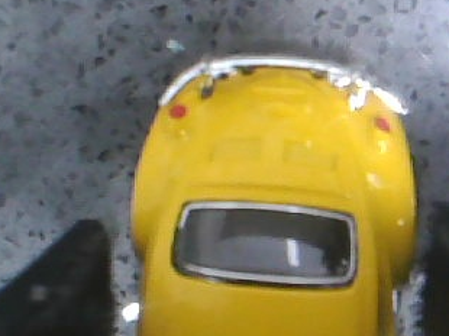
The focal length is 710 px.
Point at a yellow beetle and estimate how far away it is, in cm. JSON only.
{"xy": [275, 194], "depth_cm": 9.6}
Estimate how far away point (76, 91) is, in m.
0.128
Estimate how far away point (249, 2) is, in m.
0.121
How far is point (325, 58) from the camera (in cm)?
12.2
